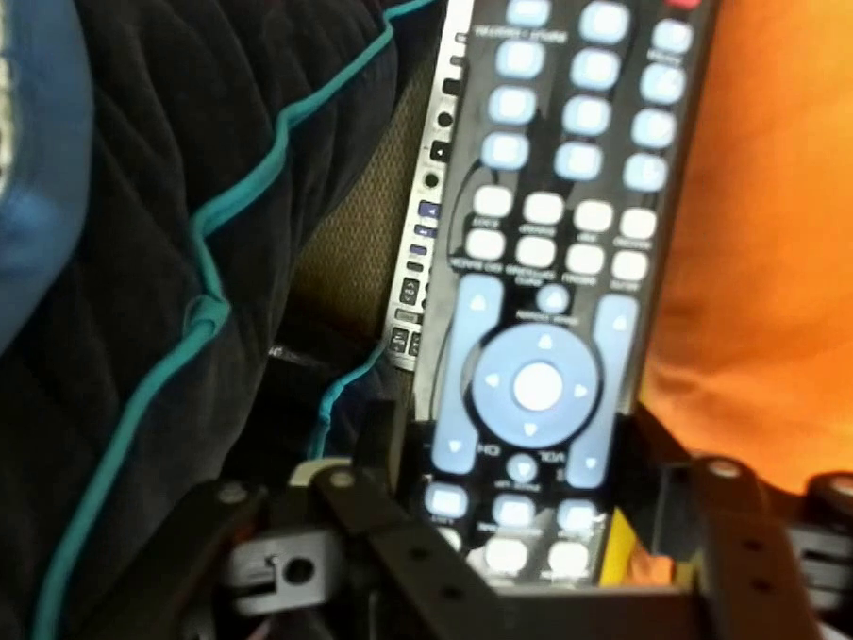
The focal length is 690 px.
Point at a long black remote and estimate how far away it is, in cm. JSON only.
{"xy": [581, 69], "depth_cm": 14.1}
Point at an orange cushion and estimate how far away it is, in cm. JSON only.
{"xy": [811, 362], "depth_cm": 14.9}
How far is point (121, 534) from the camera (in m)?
0.12
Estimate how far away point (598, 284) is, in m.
0.15
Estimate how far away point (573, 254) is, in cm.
14.6
